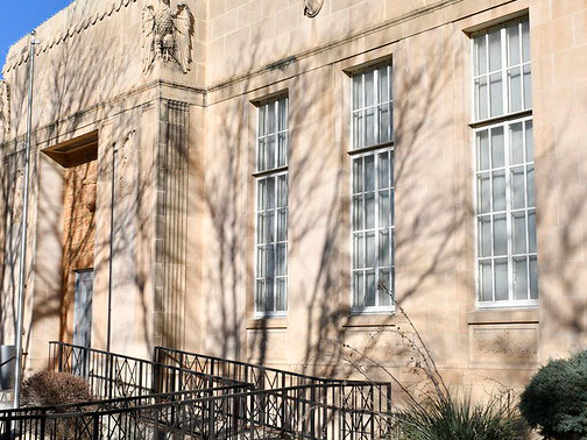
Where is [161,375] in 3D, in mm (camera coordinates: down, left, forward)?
(2961, 2518, 17982)

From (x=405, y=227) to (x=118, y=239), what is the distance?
746 cm

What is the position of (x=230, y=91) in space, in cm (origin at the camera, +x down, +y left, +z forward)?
(-260, 128, 1891)

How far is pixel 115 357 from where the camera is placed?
63.0 ft

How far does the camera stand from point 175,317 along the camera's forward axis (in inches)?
729

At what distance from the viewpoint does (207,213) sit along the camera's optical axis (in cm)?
1921

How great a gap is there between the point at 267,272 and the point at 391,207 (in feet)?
11.0

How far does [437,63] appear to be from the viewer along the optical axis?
1469cm

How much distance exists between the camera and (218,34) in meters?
19.4

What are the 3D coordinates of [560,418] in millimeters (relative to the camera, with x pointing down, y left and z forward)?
(2053, -2765, 9720)

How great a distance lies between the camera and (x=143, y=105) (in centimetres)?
1942

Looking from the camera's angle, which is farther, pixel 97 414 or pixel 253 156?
pixel 253 156

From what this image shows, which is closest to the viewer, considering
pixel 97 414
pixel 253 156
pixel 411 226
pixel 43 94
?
pixel 97 414

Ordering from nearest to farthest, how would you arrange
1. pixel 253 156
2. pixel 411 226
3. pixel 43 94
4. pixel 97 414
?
pixel 97 414 < pixel 411 226 < pixel 253 156 < pixel 43 94

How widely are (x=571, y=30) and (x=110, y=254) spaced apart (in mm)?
11235

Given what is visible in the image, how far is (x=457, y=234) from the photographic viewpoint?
552 inches

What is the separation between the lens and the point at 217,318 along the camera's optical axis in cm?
1854

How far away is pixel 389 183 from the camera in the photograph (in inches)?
617

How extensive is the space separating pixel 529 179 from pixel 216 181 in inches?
296

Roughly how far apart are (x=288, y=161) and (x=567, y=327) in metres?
6.84

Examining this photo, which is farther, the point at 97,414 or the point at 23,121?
the point at 23,121

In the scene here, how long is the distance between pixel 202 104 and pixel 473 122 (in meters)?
7.19
